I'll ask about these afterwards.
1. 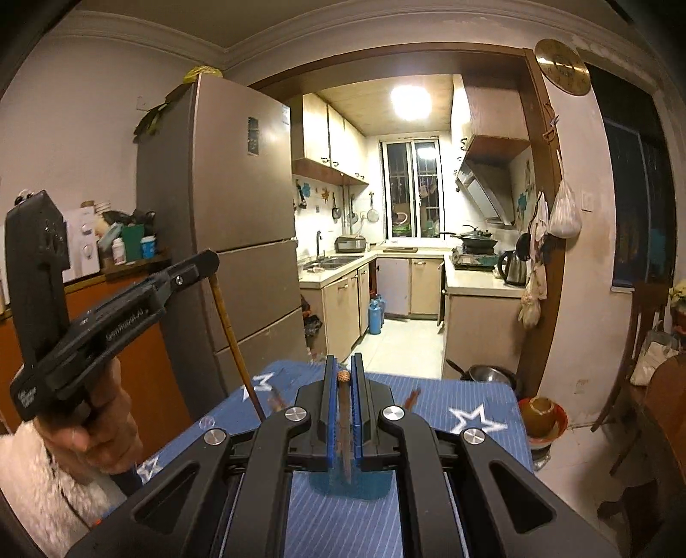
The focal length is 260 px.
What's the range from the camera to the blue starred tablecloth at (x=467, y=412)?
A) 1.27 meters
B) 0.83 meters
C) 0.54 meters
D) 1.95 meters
C) 0.54 meters

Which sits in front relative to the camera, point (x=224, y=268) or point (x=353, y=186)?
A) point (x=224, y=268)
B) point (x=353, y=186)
A) point (x=224, y=268)

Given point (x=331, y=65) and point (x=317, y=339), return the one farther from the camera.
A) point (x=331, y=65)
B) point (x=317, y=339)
B) point (x=317, y=339)

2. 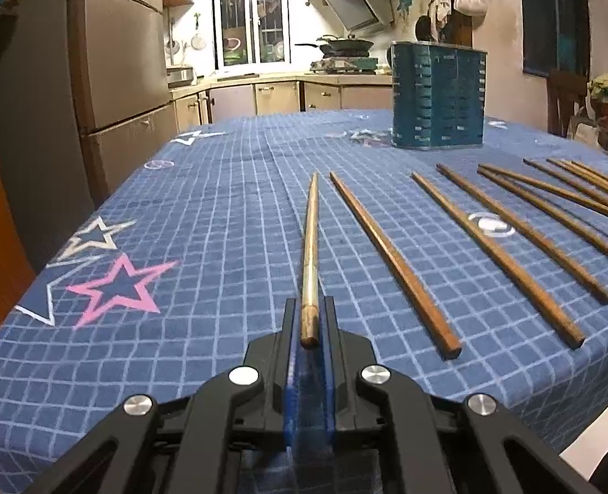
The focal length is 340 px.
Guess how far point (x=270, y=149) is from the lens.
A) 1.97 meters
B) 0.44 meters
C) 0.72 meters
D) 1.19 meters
B) 0.44 meters

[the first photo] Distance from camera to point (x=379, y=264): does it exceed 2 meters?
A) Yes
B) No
A) Yes

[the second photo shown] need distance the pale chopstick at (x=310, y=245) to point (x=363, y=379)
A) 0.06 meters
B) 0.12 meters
B) 0.12 meters

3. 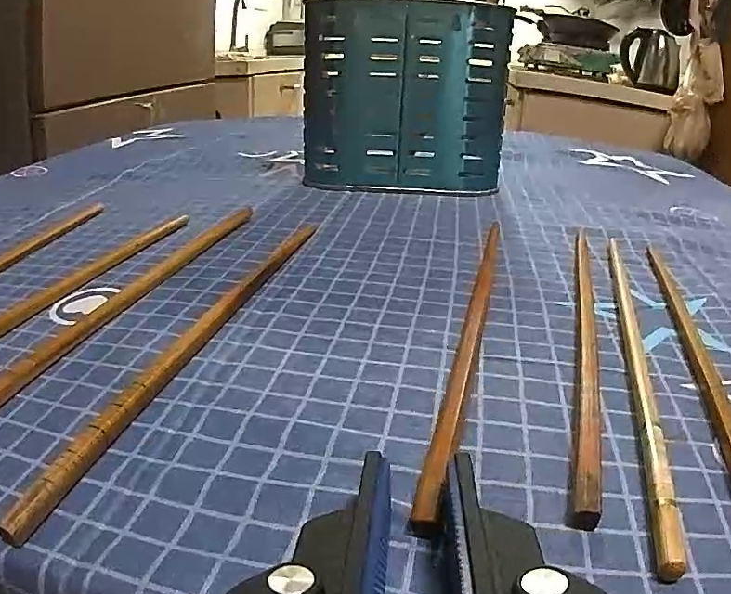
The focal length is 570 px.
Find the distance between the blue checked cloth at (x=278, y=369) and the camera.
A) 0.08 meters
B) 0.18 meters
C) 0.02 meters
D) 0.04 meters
B) 0.18 meters

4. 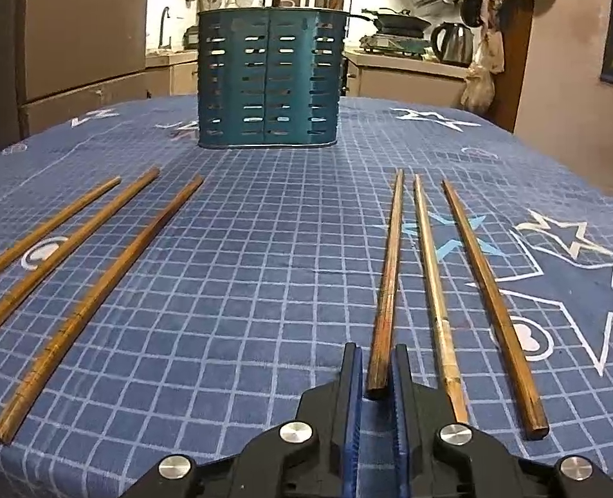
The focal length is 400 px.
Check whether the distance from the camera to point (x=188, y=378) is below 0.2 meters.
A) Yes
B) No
A) Yes

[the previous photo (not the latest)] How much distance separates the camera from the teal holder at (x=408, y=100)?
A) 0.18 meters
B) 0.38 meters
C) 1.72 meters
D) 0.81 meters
B) 0.38 meters

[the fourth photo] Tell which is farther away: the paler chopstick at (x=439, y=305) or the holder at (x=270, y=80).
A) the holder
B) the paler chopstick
A) the holder

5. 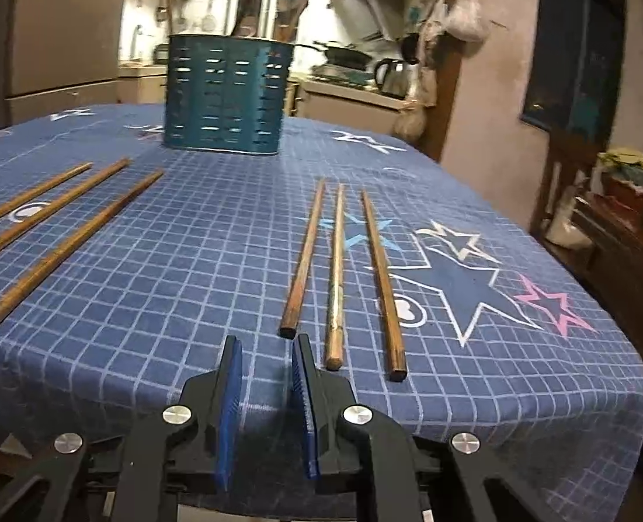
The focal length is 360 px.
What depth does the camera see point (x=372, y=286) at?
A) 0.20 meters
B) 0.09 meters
A) 0.20 meters

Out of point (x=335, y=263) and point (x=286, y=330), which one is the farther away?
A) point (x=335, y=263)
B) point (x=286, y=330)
A) point (x=335, y=263)

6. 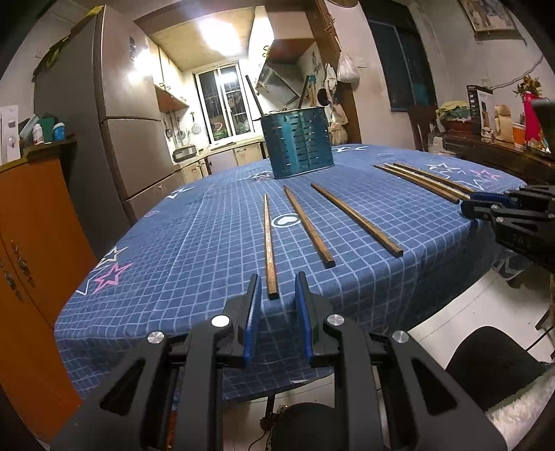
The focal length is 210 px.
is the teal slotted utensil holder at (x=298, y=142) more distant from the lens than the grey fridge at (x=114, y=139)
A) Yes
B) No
B) No

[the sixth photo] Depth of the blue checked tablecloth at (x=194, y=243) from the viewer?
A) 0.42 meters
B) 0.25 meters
B) 0.25 meters

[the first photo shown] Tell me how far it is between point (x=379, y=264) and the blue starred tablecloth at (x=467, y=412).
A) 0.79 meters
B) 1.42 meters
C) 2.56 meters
C) 2.56 meters

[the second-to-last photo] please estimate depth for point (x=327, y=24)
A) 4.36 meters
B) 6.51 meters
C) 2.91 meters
C) 2.91 meters

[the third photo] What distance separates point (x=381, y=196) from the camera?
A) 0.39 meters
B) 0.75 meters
A) 0.39 meters

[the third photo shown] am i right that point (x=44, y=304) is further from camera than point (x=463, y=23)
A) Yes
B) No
B) No

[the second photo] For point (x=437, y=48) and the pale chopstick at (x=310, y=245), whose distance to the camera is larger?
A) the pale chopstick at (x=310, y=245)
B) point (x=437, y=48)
B) point (x=437, y=48)

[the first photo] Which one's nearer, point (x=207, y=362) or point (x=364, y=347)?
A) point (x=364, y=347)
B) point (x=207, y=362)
B) point (x=207, y=362)

